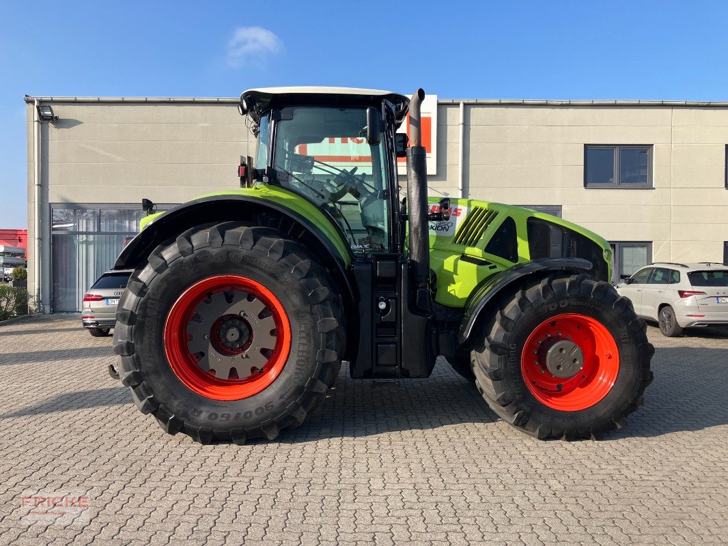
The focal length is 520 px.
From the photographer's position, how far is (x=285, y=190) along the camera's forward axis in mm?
4359

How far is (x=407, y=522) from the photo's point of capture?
2771 millimetres

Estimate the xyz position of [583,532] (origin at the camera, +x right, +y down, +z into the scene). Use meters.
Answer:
(1.12, 1.33, 2.68)

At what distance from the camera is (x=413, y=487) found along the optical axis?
10.4 feet

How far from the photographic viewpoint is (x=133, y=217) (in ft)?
45.7

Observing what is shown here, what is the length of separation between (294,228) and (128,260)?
1323 millimetres

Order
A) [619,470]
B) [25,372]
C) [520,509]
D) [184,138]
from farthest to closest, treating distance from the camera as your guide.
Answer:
[184,138] → [25,372] → [619,470] → [520,509]

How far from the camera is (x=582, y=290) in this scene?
399cm

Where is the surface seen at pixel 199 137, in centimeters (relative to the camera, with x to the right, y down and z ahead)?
(-432, -355, 1372)

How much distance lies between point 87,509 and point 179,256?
5.53 feet

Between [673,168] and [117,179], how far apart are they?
14.5 m

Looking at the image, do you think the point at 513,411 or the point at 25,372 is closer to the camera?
the point at 513,411

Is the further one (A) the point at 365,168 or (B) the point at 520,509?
(A) the point at 365,168

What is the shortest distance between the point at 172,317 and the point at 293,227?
112 centimetres

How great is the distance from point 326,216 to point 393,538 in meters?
2.53

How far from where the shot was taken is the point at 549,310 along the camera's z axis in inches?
157

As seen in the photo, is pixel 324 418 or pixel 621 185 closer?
pixel 324 418

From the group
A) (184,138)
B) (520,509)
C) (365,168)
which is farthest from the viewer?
(184,138)

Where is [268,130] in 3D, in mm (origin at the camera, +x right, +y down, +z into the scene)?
(-808, -1205, 4414)

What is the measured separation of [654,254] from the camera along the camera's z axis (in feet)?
45.2

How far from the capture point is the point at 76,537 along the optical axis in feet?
8.49

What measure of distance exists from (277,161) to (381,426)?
7.78 feet

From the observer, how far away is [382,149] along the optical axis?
4.39m
